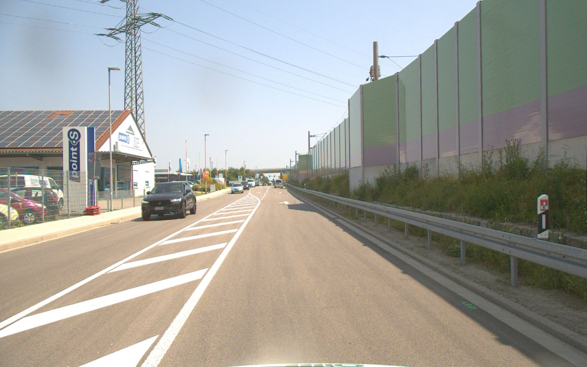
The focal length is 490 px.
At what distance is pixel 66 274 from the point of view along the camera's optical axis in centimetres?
869

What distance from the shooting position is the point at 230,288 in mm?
7183

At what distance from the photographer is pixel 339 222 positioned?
1919 cm

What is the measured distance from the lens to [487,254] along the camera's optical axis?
9.68 metres

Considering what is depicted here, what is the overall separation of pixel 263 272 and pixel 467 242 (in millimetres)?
3880

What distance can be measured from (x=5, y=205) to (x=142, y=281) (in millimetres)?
12814

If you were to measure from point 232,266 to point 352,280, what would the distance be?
8.08ft

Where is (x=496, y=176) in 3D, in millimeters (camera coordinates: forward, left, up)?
(13947, -5604, 97)

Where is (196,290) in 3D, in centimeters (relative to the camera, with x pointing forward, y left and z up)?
(695, 143, -147)

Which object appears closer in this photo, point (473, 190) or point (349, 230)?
point (473, 190)

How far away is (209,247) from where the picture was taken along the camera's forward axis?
11.7 meters

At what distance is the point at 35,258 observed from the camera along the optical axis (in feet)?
36.3

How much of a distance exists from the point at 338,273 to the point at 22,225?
14229 millimetres

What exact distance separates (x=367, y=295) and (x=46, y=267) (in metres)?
6.56

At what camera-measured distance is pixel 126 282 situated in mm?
7535

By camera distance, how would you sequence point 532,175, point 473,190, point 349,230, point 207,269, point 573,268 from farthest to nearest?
point 349,230
point 473,190
point 532,175
point 207,269
point 573,268

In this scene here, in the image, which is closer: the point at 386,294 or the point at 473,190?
the point at 386,294

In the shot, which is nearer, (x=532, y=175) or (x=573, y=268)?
(x=573, y=268)

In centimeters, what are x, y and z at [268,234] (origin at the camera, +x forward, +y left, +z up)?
(1437, 87, -151)

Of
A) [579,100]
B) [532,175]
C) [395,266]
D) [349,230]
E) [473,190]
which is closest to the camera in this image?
[395,266]

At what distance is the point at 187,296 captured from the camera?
6.60 metres

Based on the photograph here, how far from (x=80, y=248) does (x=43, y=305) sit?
6430 millimetres

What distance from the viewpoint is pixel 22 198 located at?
18105 mm
